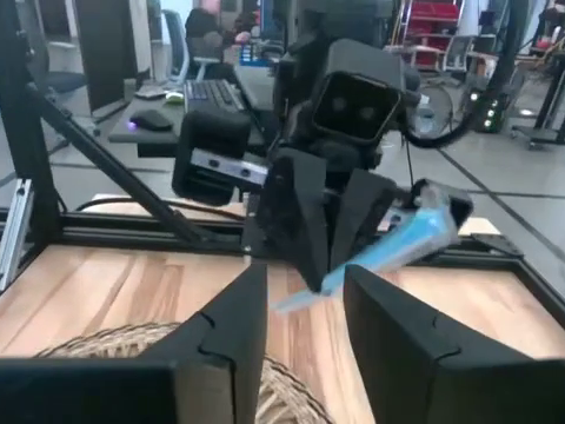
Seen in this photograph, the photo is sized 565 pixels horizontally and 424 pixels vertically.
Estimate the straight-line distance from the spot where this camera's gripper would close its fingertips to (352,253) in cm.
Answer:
10.3

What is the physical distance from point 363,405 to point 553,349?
264 mm

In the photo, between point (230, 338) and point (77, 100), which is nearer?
point (230, 338)

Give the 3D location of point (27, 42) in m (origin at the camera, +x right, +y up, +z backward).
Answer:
(-0.314, 0.208, -0.453)

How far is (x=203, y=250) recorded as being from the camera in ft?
1.905

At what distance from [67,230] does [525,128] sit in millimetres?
5292

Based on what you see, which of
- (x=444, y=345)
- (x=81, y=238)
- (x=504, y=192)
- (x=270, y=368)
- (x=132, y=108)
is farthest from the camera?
(x=504, y=192)

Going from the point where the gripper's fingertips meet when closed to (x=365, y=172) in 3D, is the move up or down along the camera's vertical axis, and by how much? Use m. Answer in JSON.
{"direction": "up", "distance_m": 0.043}

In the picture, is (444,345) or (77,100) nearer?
(444,345)

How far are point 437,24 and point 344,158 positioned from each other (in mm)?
5602

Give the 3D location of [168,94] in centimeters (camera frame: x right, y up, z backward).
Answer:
(-34.5, 35.5, -113.8)

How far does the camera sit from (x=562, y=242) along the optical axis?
2.651m

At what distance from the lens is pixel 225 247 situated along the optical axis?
578mm

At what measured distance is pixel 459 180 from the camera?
3.439 meters

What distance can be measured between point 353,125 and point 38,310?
0.437 meters

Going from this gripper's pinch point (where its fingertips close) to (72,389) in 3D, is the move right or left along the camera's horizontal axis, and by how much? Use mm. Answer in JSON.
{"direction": "left", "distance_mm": 26}

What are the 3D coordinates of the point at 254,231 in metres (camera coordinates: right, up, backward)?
(-0.044, -0.031, -0.603)

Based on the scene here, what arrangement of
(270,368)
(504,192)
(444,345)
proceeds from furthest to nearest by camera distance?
(504,192) → (270,368) → (444,345)

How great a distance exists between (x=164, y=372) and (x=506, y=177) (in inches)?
164.62

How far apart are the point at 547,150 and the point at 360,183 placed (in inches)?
205.54

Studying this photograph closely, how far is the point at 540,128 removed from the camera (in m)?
4.636

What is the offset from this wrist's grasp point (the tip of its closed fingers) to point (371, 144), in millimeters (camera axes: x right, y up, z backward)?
(48, 61, -129)

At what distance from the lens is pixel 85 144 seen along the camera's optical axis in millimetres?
502

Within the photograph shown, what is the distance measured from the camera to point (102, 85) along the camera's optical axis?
3.754m

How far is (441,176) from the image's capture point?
11.533 ft

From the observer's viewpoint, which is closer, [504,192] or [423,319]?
[423,319]

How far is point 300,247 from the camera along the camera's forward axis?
19.5 cm
